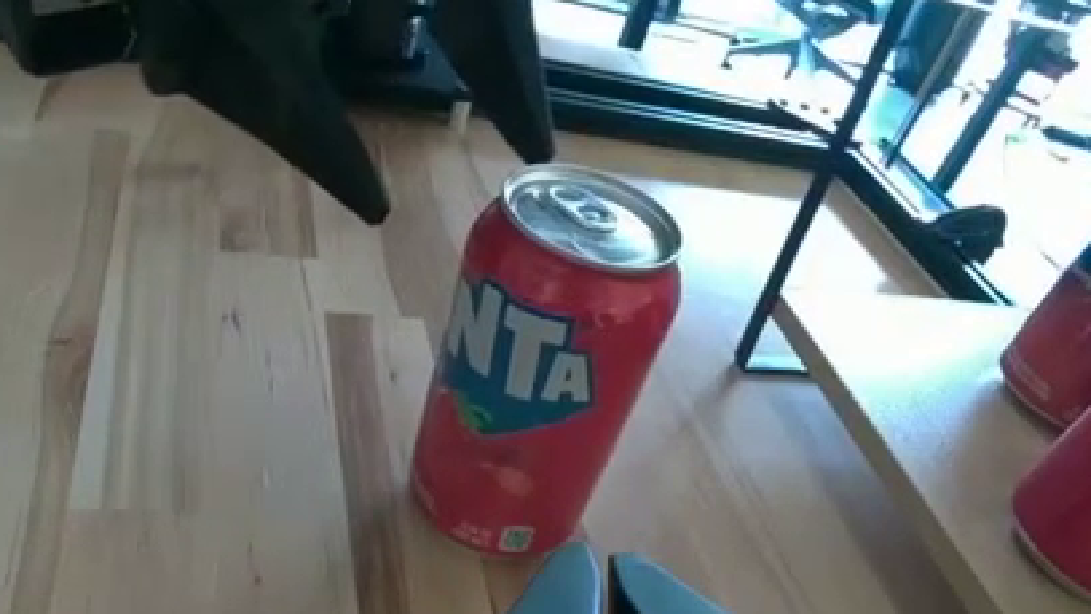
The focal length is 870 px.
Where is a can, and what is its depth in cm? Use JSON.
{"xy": [545, 355], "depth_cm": 24.9}
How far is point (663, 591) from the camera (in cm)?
9.0
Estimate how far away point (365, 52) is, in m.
0.528
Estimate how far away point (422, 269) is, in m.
0.427
